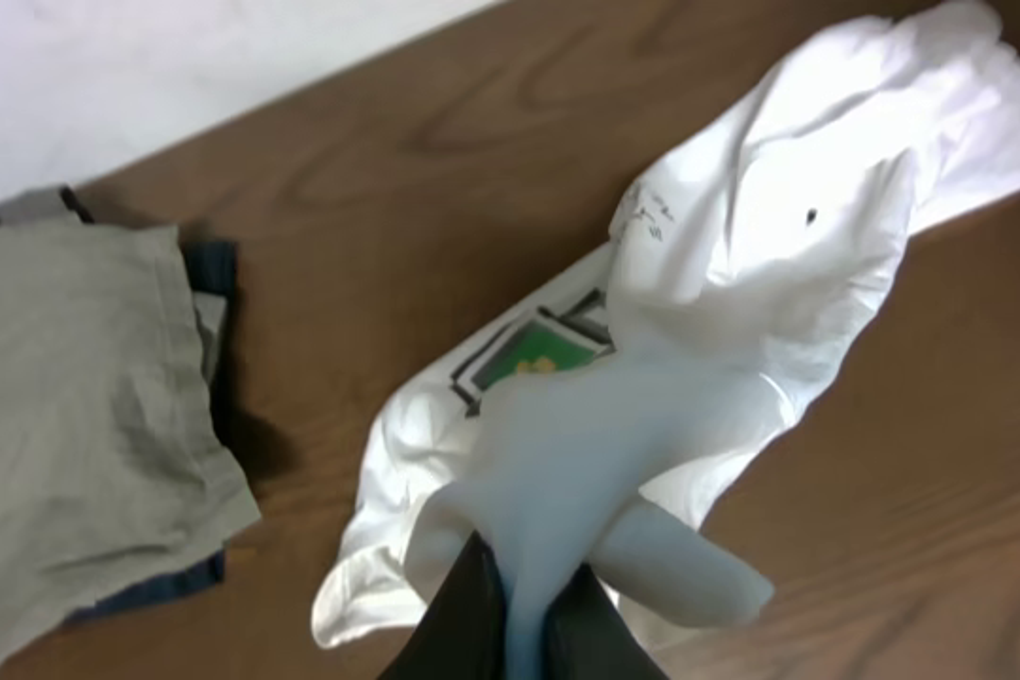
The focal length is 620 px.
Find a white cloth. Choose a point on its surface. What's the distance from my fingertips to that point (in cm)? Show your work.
Where the fingertips would meet: at (515, 558), depth ~ 9.5 cm
White cloth: at (901, 123), depth ~ 40.7 cm
Forward = object depth - fingertip depth = 40.7 - 9.5 = 31.2 cm
Right of the fingertips ~ 25.5 cm
Down from the fingertips ~ -17.9 cm
Distance = sqrt(forward**2 + right**2 + down**2) = sqrt(31.2**2 + 25.5**2 + (-17.9)**2) = 44.1 cm
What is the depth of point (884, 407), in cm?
37.9
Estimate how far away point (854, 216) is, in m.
0.408
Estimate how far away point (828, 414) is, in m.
0.382
